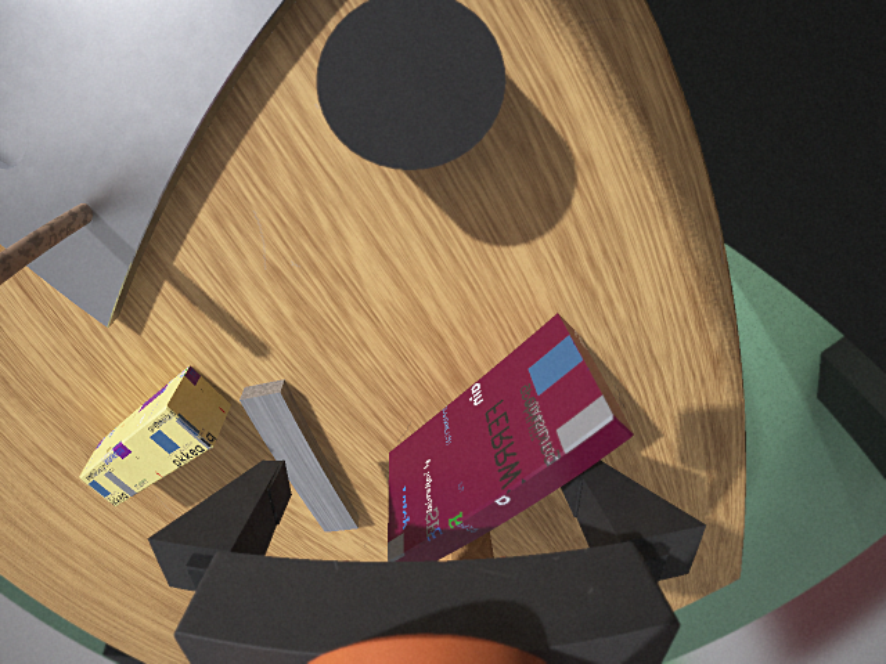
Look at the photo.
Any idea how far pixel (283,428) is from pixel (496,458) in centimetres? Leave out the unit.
8.7

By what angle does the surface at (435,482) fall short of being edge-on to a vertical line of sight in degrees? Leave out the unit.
0

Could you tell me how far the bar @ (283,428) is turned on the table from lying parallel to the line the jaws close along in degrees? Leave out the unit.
79

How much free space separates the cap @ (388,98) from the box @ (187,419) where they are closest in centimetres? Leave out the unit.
11.1

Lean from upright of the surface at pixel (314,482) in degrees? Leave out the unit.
90

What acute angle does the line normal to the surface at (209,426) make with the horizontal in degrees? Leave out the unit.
0

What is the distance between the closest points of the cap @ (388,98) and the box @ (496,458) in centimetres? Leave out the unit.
7.2

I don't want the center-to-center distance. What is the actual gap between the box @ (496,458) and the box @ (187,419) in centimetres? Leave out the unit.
7.0

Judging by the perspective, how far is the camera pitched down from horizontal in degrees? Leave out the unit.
58

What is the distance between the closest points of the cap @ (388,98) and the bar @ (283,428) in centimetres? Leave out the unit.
9.5

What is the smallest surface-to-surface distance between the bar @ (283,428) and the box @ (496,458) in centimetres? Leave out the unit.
2.9

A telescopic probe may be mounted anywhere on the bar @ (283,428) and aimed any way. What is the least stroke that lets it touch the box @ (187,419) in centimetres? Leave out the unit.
1.0

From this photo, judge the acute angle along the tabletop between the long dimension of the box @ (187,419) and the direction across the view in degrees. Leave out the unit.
32

